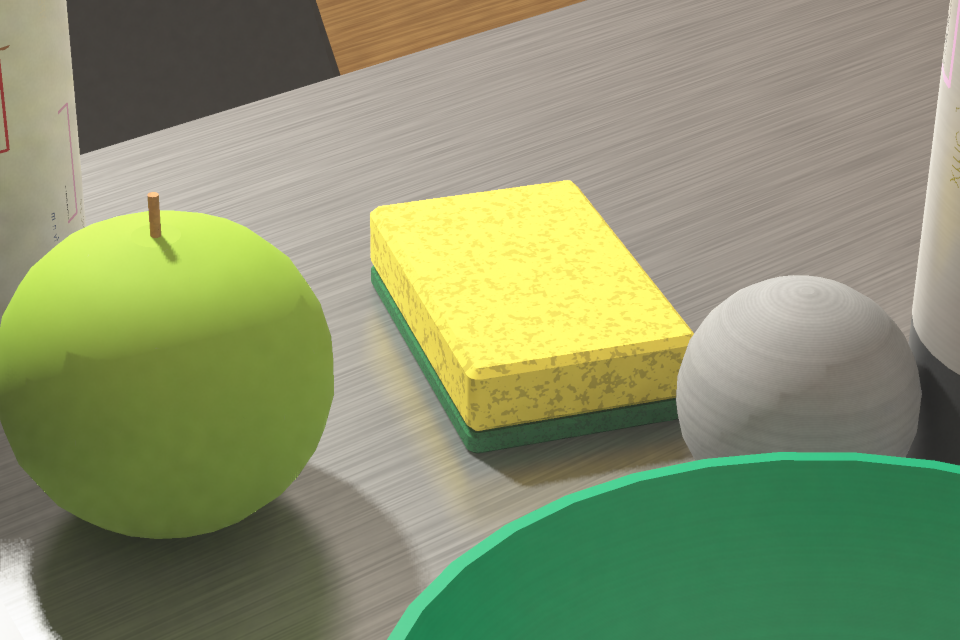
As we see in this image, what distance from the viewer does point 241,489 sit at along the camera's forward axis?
1.641 ft

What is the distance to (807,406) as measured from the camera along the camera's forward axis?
1.643 feet

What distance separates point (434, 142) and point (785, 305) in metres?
0.223

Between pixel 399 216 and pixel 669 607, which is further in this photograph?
pixel 399 216

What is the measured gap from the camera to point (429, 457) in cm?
55.7

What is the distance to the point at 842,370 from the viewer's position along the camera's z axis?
1.648ft

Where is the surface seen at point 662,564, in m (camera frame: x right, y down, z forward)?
(0.037, 0.050, 0.461)

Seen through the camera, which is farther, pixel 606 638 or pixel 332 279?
pixel 332 279

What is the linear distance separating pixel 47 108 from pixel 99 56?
3.103 feet

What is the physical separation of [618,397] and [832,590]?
0.109 meters

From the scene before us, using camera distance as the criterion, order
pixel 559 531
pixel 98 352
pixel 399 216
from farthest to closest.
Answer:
pixel 399 216 → pixel 98 352 → pixel 559 531

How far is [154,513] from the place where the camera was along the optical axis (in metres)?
0.497

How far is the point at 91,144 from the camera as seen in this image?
1.384m

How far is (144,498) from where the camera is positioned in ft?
1.619

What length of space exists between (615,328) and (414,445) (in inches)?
2.28

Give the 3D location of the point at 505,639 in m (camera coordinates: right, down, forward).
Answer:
(0.005, 0.062, 0.439)

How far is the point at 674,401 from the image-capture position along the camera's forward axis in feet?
1.868
